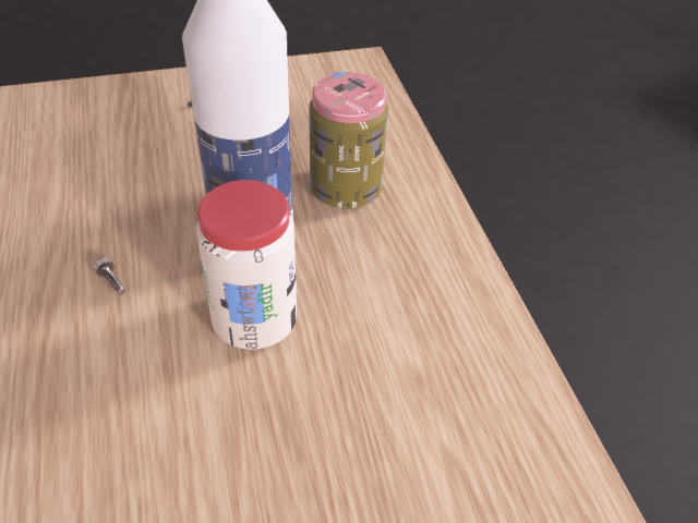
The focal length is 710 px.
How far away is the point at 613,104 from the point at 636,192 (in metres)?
0.405

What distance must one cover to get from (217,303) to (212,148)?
0.142 metres

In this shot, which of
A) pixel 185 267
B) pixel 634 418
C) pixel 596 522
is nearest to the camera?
pixel 596 522

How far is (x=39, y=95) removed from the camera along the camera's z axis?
93.8 cm

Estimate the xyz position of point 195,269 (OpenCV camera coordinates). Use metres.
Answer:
(-0.158, 0.008, 0.730)

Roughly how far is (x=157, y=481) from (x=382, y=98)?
16.58 inches

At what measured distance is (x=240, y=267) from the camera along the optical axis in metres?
0.575

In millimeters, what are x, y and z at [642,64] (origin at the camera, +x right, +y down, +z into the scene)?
(939, -629, 2259)

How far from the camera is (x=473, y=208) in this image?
175.5 cm

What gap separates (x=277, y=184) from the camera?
68.5 centimetres

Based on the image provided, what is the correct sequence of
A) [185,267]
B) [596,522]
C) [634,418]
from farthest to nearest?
[634,418] → [185,267] → [596,522]

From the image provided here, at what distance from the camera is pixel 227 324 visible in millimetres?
635

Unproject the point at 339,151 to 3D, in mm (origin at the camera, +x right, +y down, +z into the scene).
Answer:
(-10, -114, 738)

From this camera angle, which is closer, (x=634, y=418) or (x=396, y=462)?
(x=396, y=462)

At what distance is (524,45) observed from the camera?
2321 mm

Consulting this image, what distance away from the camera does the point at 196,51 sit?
1.898ft

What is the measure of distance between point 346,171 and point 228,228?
8.77 inches

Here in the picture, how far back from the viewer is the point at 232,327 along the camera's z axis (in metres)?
0.635

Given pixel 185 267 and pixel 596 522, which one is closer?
pixel 596 522

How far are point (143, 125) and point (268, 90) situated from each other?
35.1cm

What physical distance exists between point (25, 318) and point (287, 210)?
0.293 metres

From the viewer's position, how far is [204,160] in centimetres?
66.9

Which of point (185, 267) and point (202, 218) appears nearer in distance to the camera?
point (202, 218)
